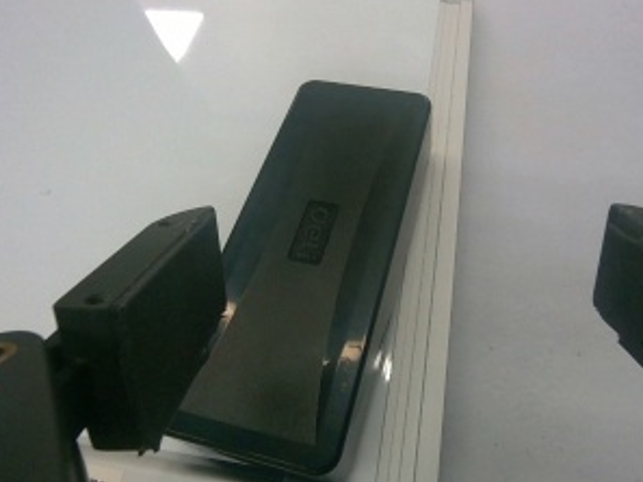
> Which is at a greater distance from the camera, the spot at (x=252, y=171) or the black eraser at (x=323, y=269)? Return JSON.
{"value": "spot at (x=252, y=171)"}
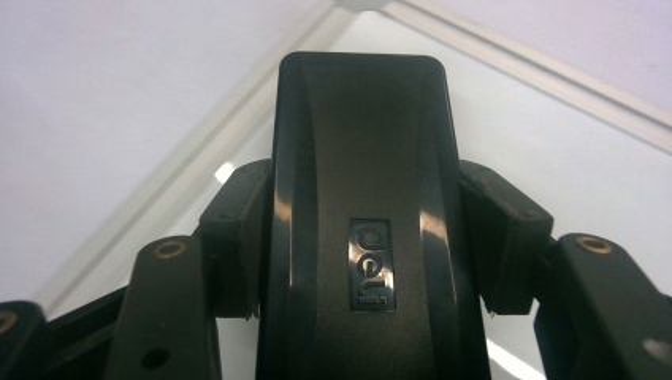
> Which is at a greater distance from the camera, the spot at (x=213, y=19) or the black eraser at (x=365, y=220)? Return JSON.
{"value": "spot at (x=213, y=19)"}
